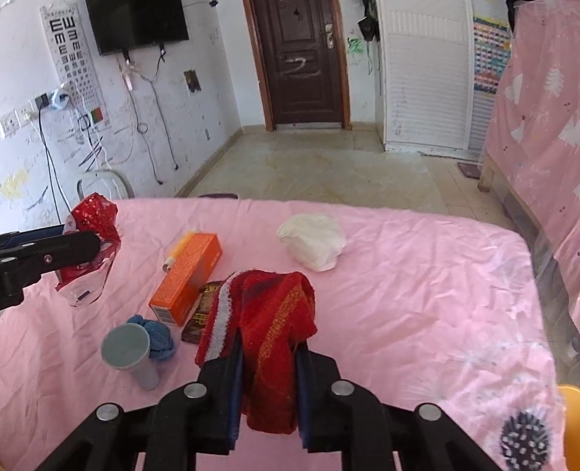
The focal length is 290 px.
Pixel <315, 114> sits 2782 mm from the camera.
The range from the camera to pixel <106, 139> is 1181 mm.
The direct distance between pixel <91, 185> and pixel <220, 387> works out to 1401 mm.
